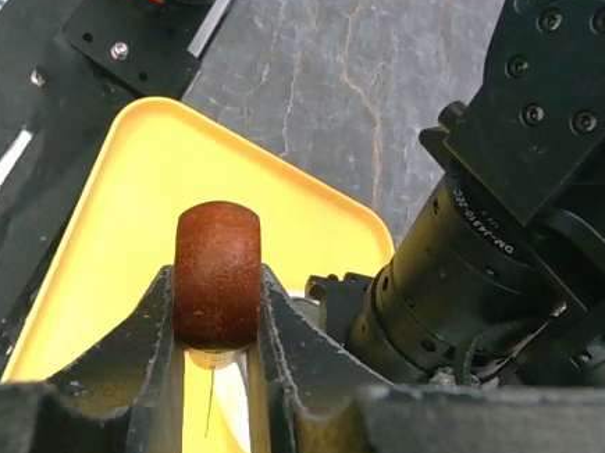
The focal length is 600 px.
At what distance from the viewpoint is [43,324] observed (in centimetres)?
30.5

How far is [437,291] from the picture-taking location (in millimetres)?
213

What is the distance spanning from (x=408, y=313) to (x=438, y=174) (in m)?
0.297

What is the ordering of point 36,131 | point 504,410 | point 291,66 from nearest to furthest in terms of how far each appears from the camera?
point 504,410, point 36,131, point 291,66

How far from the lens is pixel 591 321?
0.175m

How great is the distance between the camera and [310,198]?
421mm

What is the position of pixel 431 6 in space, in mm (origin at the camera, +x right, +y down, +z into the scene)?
(113, -196, 547)

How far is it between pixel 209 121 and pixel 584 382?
262mm

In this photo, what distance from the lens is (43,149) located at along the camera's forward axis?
1.055ft

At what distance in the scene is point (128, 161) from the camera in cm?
35.0

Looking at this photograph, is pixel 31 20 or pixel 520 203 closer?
pixel 520 203

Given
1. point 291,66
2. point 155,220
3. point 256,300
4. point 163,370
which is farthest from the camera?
point 291,66

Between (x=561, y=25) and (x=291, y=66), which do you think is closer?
(x=561, y=25)

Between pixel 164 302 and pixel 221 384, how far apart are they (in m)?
0.259

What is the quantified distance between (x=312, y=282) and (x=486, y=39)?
38.3cm

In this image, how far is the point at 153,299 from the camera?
0.114m

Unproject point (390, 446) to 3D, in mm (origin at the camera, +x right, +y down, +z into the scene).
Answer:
(5, 12, 34)

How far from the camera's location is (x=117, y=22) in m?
0.357

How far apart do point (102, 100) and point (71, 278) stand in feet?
0.357

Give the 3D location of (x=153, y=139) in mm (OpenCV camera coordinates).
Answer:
(-92, -54, 361)

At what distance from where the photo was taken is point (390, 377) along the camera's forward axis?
0.809 feet

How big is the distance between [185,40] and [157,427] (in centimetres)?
35.6

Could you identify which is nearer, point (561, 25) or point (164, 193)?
point (561, 25)
